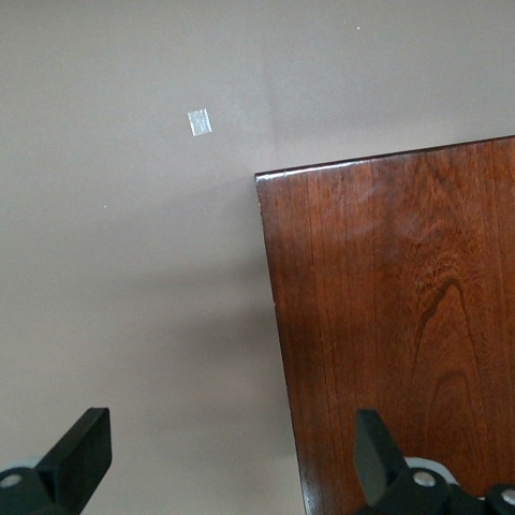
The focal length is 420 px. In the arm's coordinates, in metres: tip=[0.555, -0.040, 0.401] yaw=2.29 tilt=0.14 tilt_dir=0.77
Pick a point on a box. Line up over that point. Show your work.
Box: at (417, 311)
Where the gripper would land: (249, 240)
Error right in the picture ≈ 0.151 m
Error up in the picture ≈ -0.030 m
Picture right, in the arm's axes = (cos(yaw), sin(yaw)) = (cos(2.29), sin(2.29)) = (-0.659, 0.752)
Picture up, in the arm's axes = (-sin(yaw), cos(yaw)) = (-0.752, -0.659)
Move = error right * picture right + error up * picture up = 0.151 * (-0.659, 0.752) + (-0.030) * (-0.752, -0.659) = (-0.077, 0.133) m
New position = tip + move = (0.555, -0.040) + (-0.077, 0.133) = (0.478, 0.093) m
Length of the move = sqrt((-0.077)^2 + 0.133^2) = 0.154 m
Lined up to begin with (within 0.02 m)? 0.154 >= 0.02, so no
